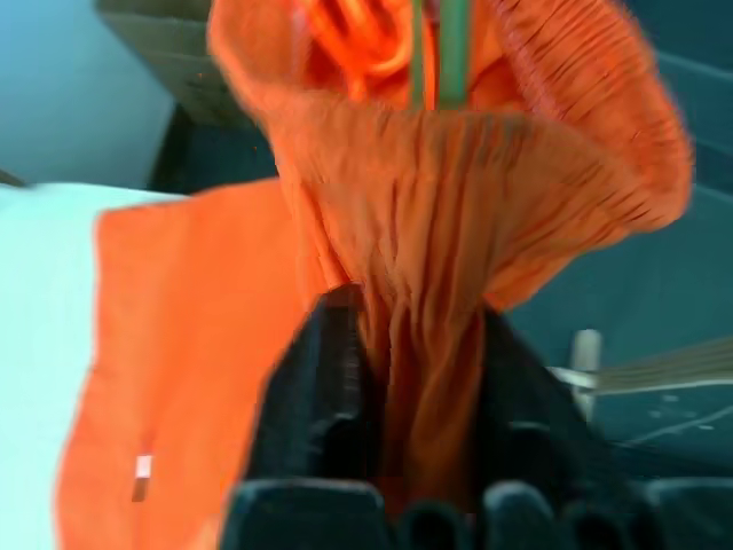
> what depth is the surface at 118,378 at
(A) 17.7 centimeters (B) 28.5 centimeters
B
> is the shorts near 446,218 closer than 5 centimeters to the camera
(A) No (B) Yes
A
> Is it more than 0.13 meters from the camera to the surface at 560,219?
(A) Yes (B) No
B
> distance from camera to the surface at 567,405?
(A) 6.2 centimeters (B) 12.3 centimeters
A
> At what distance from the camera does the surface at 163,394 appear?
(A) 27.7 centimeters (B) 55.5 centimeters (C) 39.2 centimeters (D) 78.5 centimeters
A
